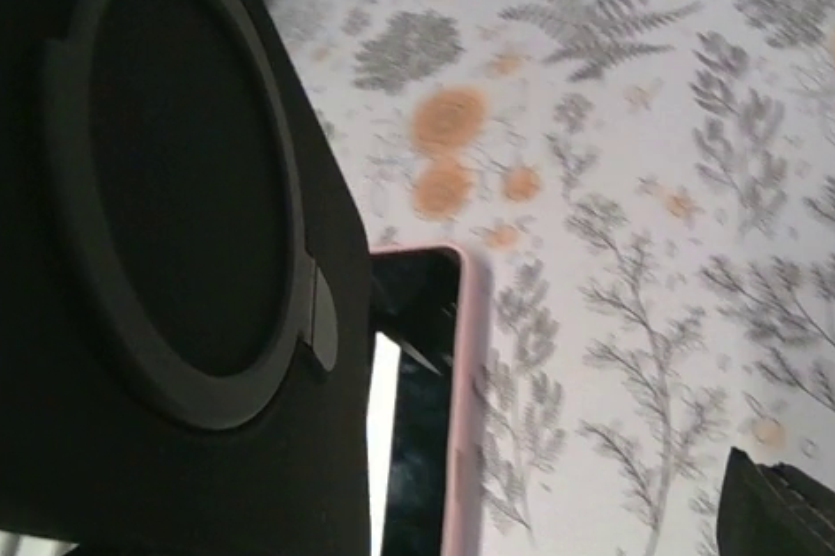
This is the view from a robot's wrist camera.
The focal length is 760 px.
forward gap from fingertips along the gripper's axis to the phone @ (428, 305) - 20.1 cm
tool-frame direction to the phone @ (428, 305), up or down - down
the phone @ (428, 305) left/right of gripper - left
